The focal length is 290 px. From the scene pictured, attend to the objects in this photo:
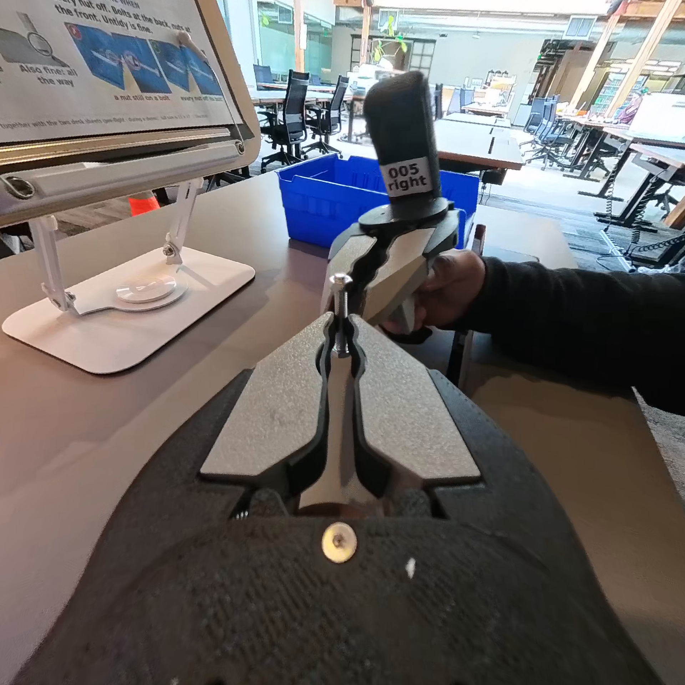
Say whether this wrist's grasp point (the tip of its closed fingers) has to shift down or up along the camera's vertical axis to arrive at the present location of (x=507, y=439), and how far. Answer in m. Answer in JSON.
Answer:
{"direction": "down", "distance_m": 0.039}

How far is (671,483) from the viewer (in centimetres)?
22.1

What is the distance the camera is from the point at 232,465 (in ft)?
0.217

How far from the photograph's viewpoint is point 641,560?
18.1 centimetres

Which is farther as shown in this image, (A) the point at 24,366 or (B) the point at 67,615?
(A) the point at 24,366

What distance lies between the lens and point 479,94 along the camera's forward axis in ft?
16.286

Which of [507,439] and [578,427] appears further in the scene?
[578,427]

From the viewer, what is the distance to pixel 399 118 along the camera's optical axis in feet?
0.659

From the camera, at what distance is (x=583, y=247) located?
2603 millimetres

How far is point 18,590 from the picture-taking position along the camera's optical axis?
15.0cm

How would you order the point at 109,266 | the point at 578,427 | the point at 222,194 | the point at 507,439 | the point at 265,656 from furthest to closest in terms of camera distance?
the point at 222,194 → the point at 109,266 → the point at 578,427 → the point at 507,439 → the point at 265,656

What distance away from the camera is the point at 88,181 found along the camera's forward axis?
18.5 cm

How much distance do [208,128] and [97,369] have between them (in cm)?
25.0

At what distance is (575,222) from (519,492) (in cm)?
415.9

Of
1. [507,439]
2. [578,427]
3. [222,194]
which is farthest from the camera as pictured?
[222,194]

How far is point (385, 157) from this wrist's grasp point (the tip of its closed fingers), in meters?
0.153

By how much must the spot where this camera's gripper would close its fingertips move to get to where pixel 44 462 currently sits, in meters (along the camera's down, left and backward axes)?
(0.098, 0.205, -0.045)

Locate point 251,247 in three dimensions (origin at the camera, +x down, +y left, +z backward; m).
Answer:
(-0.155, 0.148, -0.466)

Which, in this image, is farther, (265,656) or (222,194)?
(222,194)

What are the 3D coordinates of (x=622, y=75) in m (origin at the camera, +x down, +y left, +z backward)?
(-4.484, -4.706, -4.826)

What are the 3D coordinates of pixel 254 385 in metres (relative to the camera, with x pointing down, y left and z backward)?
(0.013, 0.027, -0.089)

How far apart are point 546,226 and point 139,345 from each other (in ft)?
2.616

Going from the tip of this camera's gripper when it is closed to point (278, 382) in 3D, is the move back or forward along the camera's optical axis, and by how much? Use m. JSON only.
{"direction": "back", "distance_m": 0.062}

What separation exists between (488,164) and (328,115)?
3407mm

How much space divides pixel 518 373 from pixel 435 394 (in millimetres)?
261

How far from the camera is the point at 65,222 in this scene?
89.19 inches

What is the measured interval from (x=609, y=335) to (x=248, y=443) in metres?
0.312
